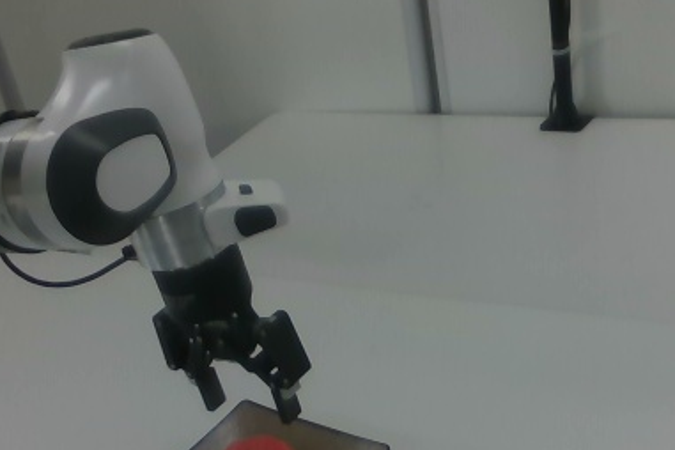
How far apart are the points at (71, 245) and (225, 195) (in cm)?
14.1
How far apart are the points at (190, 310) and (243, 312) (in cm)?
4.4
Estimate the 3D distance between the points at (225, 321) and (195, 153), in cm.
14.6
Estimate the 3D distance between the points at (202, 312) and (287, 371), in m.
0.084
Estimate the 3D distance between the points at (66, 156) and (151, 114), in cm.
8.7
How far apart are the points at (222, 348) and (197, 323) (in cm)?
3.7
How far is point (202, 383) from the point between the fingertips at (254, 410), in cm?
5.3
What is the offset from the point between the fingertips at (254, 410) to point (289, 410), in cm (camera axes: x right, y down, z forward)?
3.4, -0.3, -4.3
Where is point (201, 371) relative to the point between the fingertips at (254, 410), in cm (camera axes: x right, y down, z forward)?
-4.8, -3.5, 0.6
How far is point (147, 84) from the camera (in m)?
0.783
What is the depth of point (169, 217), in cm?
82.6
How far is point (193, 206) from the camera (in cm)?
82.9
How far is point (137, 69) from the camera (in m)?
0.777
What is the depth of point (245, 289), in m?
0.891
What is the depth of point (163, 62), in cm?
79.5
